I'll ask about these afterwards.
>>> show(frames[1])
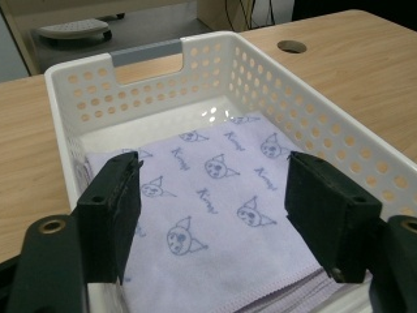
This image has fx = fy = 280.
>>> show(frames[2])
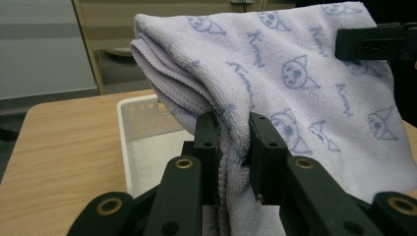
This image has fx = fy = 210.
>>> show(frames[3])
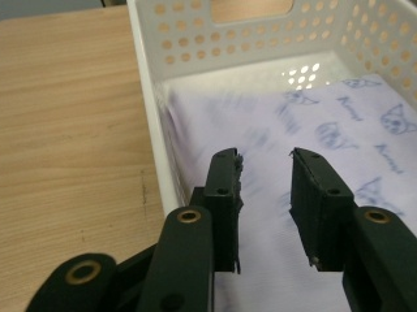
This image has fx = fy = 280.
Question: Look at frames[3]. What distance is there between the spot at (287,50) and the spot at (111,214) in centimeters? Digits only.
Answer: 23.0

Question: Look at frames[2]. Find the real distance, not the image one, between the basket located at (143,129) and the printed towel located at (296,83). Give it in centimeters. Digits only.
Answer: 29.1

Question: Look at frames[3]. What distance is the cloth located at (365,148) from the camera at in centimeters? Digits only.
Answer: 19.3

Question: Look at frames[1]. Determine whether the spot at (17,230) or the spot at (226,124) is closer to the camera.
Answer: spot at (17,230)

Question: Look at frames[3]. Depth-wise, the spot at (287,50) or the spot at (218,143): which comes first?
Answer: spot at (218,143)

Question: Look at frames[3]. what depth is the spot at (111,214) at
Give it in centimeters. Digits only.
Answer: 20.8

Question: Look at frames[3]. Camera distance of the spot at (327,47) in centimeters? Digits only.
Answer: 29.5

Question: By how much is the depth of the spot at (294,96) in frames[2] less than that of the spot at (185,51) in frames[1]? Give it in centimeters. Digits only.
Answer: 15.9

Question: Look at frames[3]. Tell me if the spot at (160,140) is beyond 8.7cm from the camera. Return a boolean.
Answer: true

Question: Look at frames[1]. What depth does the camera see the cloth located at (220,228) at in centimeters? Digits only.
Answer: 21.2

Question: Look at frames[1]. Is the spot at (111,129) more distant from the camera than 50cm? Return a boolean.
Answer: false

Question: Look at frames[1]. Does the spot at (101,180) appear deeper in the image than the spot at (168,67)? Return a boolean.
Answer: false

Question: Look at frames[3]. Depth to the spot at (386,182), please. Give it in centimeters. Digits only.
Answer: 17.7

